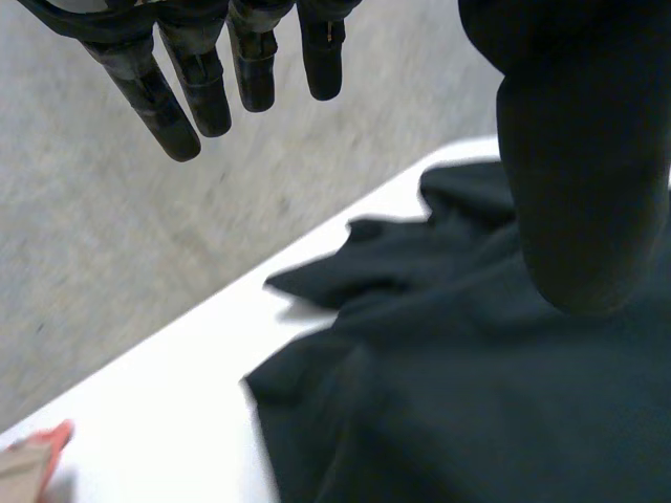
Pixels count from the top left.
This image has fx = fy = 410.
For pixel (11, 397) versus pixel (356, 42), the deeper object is pixel (356, 42).
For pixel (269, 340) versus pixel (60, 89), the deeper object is pixel (60, 89).
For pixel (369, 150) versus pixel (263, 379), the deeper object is pixel (369, 150).
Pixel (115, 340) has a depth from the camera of 63 cm.
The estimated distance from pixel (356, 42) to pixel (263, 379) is 71 cm.
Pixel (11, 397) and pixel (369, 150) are 73 cm apart.
